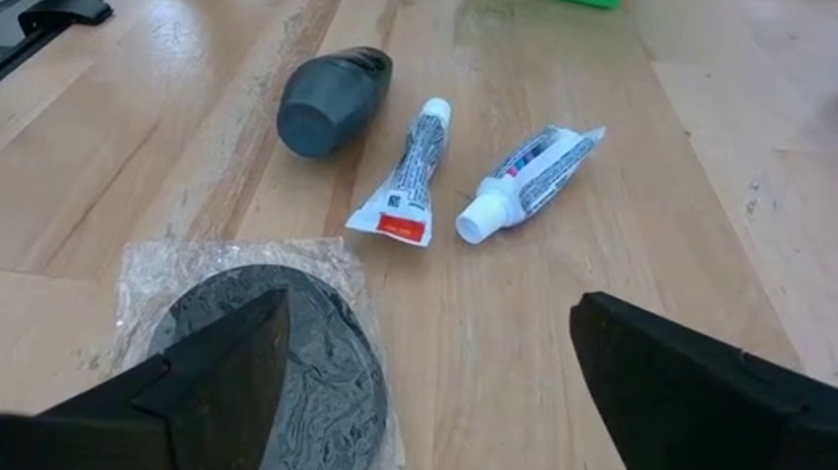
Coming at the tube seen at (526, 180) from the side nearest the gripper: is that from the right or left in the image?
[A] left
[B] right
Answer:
[A]
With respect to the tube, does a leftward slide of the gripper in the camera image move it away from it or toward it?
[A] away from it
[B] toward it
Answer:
[A]
